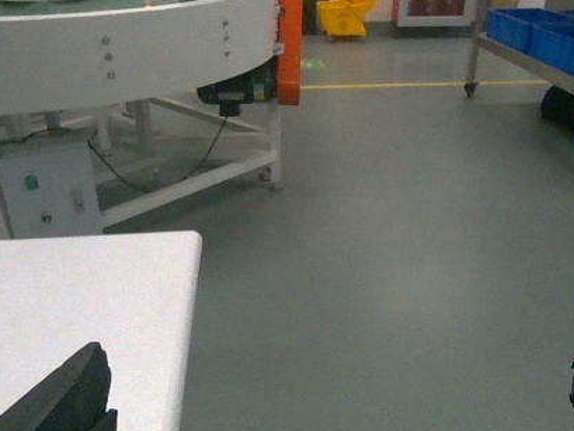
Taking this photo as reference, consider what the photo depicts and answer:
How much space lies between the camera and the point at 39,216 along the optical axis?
5.388ft

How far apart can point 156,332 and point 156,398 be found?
0.08 meters

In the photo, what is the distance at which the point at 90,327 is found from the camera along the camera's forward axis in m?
0.49

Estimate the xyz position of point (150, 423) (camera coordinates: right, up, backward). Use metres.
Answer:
(-0.097, -0.148, -0.401)

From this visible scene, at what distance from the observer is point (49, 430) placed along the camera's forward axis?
0.08m

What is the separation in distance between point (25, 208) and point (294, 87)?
0.99 m

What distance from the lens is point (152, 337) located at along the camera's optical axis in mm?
481

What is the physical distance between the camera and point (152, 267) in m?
0.57

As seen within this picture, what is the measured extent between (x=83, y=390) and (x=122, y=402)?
358 millimetres

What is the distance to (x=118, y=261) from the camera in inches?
23.00

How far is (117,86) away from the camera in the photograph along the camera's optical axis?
1.52 m

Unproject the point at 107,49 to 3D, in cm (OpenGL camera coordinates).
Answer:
(-45.8, 42.3, -147.6)

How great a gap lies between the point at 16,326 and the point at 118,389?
0.435 feet

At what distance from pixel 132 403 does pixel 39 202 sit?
1.36m

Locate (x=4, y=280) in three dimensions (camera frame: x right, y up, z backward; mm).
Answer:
(-276, -63, -559)

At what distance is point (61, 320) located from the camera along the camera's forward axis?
502mm

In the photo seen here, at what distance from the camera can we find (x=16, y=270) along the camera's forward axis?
0.57 meters
